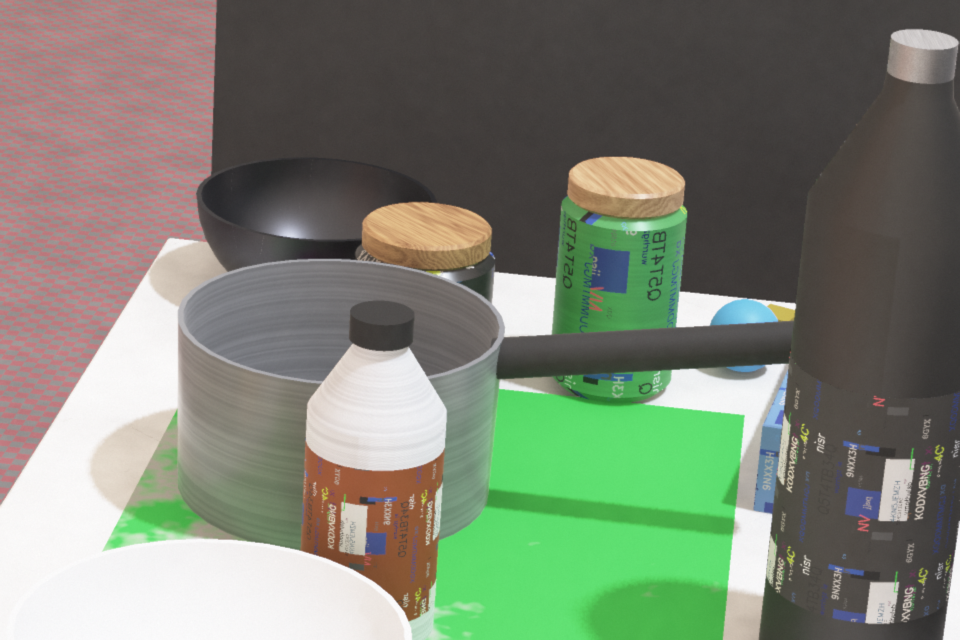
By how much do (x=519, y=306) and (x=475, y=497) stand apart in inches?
11.94

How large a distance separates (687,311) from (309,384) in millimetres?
430

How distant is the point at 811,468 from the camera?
1408mm

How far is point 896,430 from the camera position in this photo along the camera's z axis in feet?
4.542

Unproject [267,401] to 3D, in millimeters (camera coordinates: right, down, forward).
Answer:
(-105, 40, 1512)

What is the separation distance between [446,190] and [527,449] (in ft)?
1.506

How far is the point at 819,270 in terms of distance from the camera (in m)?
1.379

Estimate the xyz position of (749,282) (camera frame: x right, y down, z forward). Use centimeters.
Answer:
(18.5, -2.6, 209.6)

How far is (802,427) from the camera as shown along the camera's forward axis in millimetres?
1408

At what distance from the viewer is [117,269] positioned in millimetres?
3589

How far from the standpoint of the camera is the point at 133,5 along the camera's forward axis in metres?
4.573

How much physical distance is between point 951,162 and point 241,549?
37.1 cm

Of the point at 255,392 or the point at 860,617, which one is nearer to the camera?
the point at 860,617

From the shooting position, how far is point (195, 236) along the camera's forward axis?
370.5cm

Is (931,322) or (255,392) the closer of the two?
(931,322)

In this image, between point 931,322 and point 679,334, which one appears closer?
point 931,322

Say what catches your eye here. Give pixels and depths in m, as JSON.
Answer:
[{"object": "pot", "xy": [308, 337], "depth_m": 1.668}]

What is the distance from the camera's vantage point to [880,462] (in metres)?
1.391
